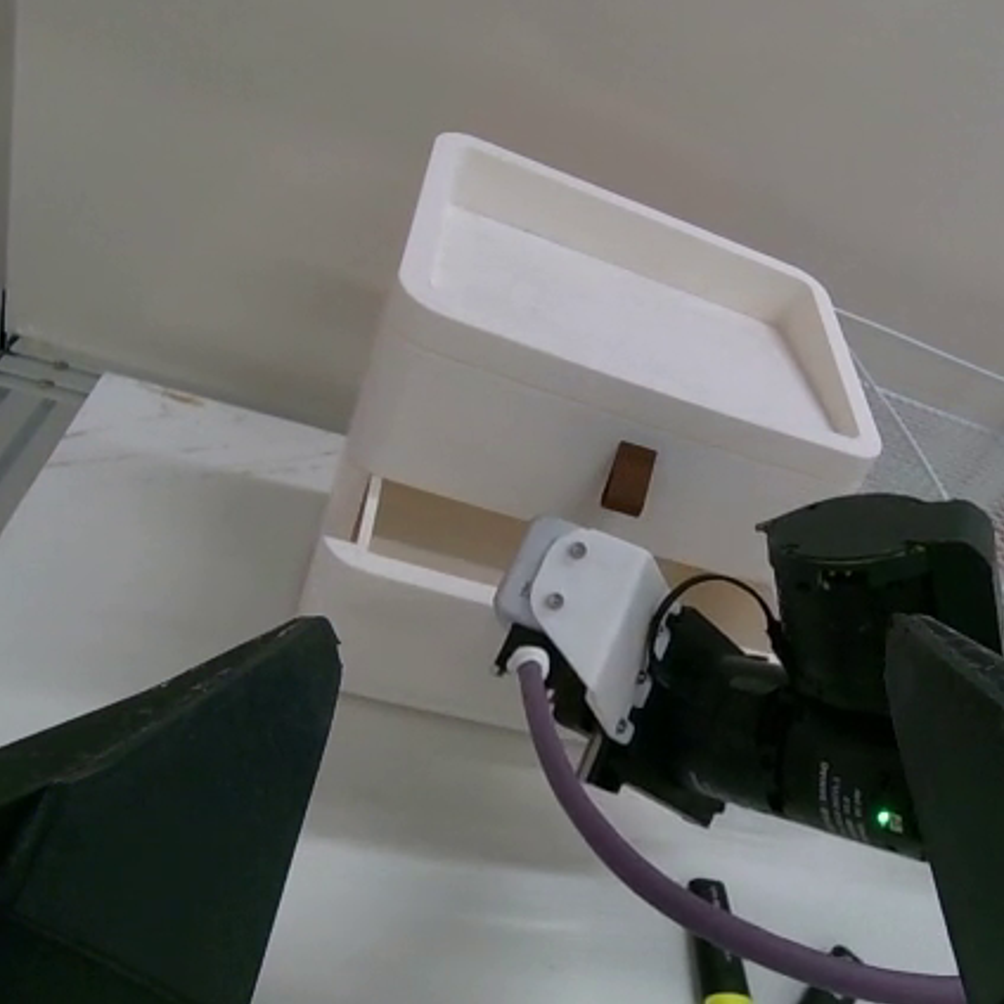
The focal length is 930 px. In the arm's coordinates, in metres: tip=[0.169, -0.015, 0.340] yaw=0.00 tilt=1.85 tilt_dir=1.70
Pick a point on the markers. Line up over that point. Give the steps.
Markers: pixel (721, 995)
Going straight down, the gripper lands: below the image
Offset right in the image ≈ 0.190 m
Offset up in the image ≈ 0.155 m
Image right, in the arm's axes = (cos(yaw), sin(yaw)) = (cos(0.00), sin(0.00)) = (1.000, 0.000)
Image up, in the arm's axes = (-sin(yaw), cos(yaw)) = (0.000, 1.000)
Move = offset right · image right + offset up · image up = 0.190 · (1.000, 0.000) + 0.155 · (0.000, 1.000) = (0.190, 0.155) m
Target = tip + move = (0.169, -0.015) + (0.190, 0.155) = (0.359, 0.140) m
Length of the move = √(0.190² + 0.155²) = 0.245 m
Lined up already (within 0.02 m)? 0.245 ≥ 0.02, so no
